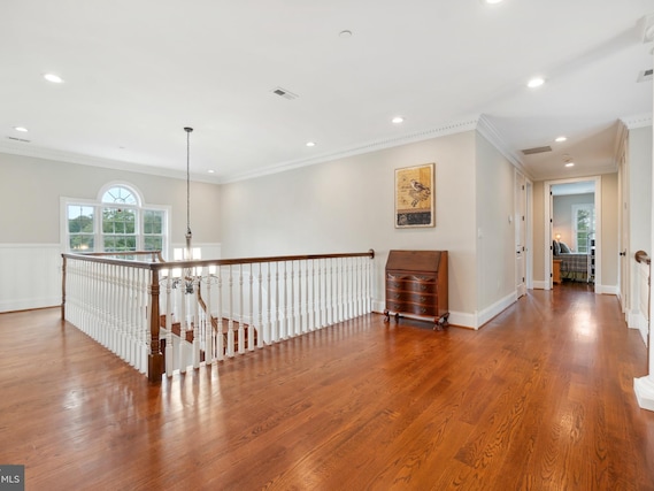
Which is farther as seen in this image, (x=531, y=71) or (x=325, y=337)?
(x=325, y=337)

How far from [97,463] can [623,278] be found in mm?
6548

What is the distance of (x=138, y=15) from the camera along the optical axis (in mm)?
2142

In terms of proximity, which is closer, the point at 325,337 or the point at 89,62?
the point at 89,62

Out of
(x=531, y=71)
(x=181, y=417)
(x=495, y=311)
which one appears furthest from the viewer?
(x=495, y=311)

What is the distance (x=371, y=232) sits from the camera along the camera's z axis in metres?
5.10

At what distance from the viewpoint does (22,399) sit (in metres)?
2.20

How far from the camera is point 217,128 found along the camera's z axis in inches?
171

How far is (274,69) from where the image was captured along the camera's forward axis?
2868 mm

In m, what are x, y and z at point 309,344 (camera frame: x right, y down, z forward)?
(-0.19, 1.04, 3.50)

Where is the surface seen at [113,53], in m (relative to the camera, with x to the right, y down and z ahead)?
(-1.70, -1.52, 2.56)

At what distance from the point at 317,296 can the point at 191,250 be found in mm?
1707

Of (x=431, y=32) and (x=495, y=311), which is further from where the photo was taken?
(x=495, y=311)

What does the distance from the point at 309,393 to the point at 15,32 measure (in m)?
3.33

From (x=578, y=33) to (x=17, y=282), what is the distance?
7.52 m

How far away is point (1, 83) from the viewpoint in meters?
3.00

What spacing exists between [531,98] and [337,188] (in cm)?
284

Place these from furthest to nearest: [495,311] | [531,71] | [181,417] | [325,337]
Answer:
[495,311] > [325,337] > [531,71] > [181,417]

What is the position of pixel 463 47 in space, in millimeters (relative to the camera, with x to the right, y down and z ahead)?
(1047, -1523, 2606)

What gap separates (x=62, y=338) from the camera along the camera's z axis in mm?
3626

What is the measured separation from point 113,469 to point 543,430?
227cm

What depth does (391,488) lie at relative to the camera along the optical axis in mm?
1470

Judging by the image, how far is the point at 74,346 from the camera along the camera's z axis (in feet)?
10.9
